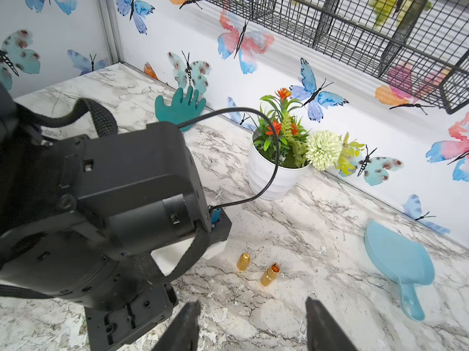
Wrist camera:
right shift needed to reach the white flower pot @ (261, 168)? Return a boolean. True
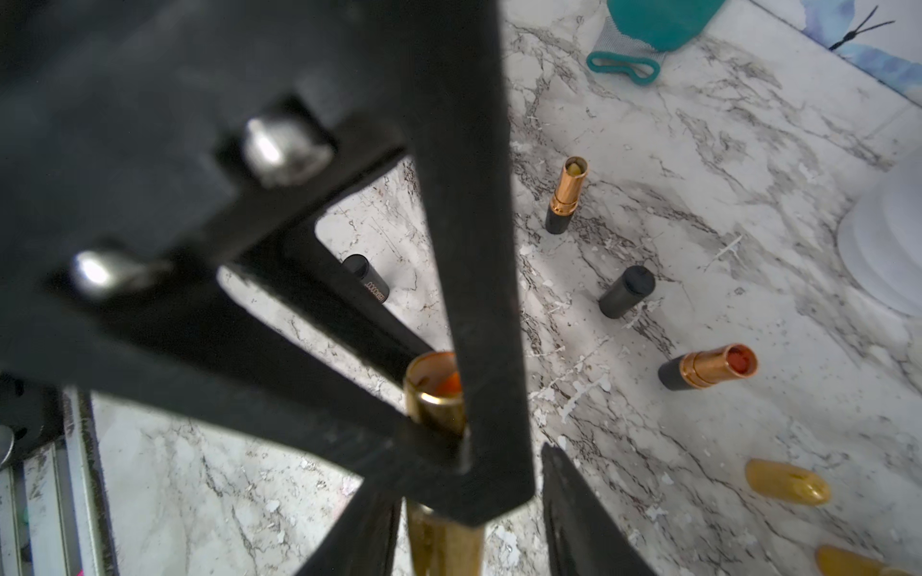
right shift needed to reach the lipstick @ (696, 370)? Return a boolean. True
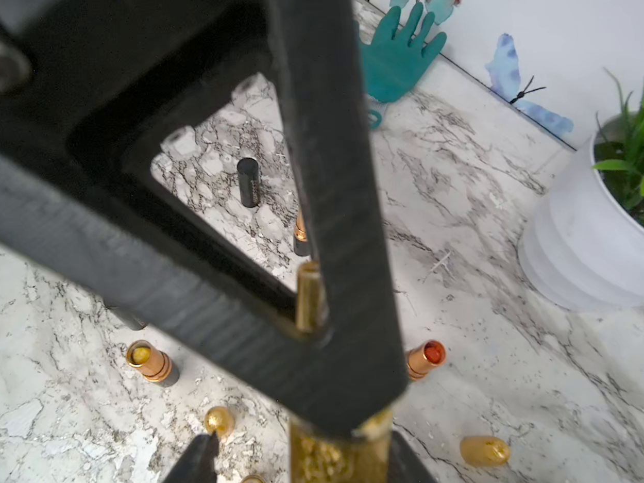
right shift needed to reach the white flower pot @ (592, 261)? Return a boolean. True
